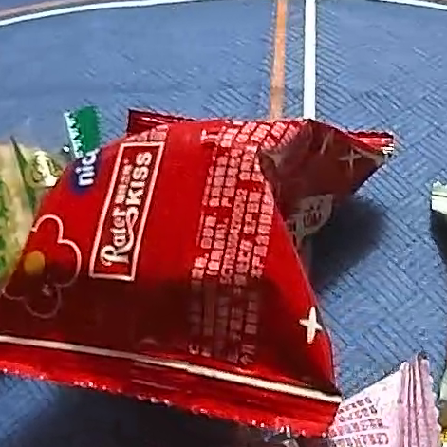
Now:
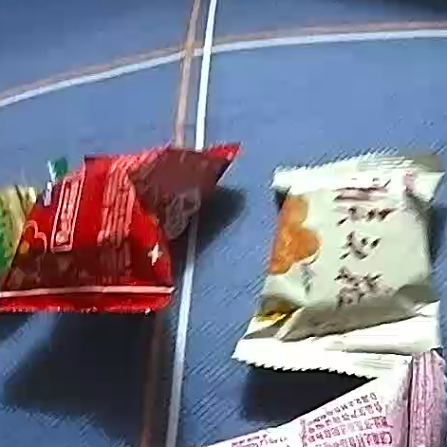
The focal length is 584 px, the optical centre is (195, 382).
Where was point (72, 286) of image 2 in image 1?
[125, 349]
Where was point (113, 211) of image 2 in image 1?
[228, 222]
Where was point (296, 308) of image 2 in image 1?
out of view
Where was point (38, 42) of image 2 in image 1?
out of view
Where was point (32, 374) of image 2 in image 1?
out of view
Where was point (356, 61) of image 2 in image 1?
out of view
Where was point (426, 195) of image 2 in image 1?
out of view
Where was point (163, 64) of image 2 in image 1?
out of view
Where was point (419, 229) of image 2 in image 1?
out of view
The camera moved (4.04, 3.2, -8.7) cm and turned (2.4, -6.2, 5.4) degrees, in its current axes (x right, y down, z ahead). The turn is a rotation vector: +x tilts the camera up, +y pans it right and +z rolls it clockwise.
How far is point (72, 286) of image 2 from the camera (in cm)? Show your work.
Match in image 1: (125, 349)
Lens distortion: small
Without the rotation = (125, 349) rotated by (-2.4, 6.2, -5.4) degrees = (187, 377)
Shift in x = 187 - 72 = 115 px
Pixels from centre = 187 - 195 = -8 px
Depth = (focal length * move right - pixels from centre * move ahead) / shift = (584 * 4.04 - (-8) * (-8.7)) / 115 = (2359.36 - 69.6) / 115 = 2289.76 / 115 = 19.9 cm
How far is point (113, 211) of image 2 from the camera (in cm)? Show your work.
Match in image 1: (228, 222)
Lens distortion: too large to triangulate
Estimated depth ~ 18.4 cm
